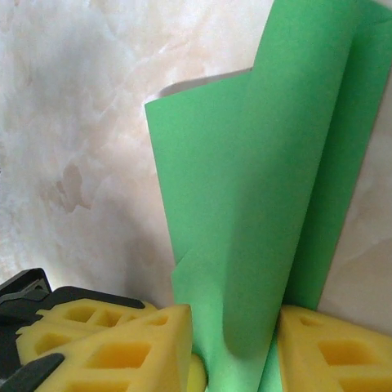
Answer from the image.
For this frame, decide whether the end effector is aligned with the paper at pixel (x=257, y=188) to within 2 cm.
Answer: No
